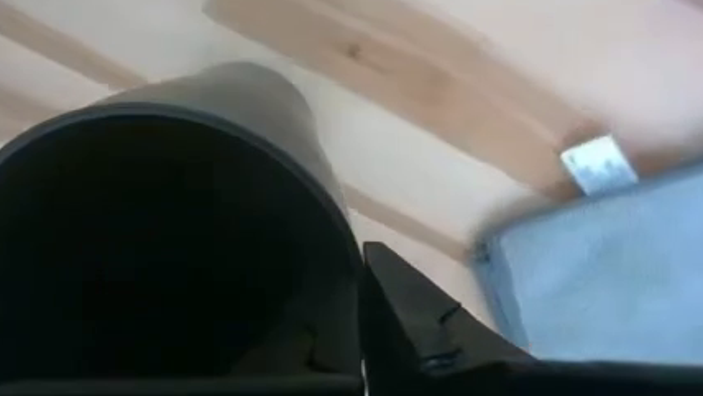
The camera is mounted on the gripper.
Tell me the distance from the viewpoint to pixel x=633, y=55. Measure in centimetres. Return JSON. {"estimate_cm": 21.5}
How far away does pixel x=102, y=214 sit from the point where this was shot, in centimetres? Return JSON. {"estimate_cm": 13.8}
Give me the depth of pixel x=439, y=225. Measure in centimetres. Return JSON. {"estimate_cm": 23.4}
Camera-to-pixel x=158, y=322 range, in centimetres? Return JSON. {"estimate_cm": 13.8}
